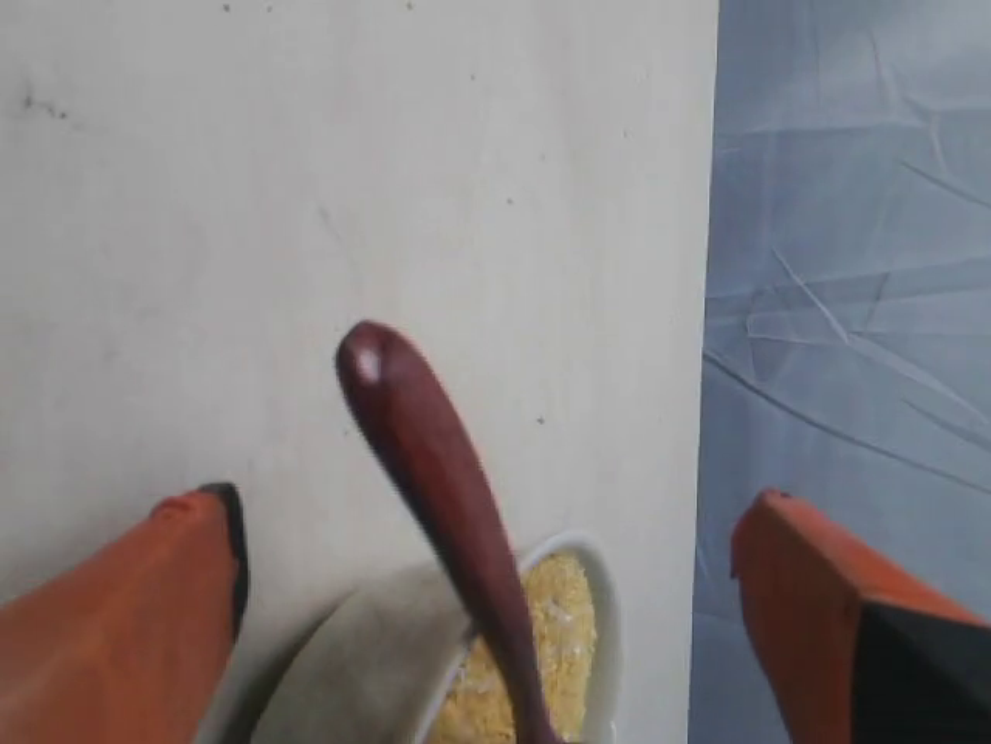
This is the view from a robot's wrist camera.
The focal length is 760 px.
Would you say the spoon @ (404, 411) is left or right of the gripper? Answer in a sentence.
To bring the tool in line with the spoon @ (404, 411), nudge it left.
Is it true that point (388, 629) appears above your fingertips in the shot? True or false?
False.
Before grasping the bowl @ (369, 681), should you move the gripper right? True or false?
False.
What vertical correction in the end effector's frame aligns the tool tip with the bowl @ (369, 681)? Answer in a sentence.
The TCP, moving up or down in gripper coordinates to center on the bowl @ (369, 681), needs to go 3.3 centimeters down.
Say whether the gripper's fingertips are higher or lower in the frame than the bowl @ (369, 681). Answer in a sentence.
In the frame, the gripper's fingertips appear higher than the bowl @ (369, 681).
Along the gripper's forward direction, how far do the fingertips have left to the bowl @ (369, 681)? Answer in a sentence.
The along-axis distance from the fingertips to the bowl @ (369, 681) works out to 0.5 centimeters.
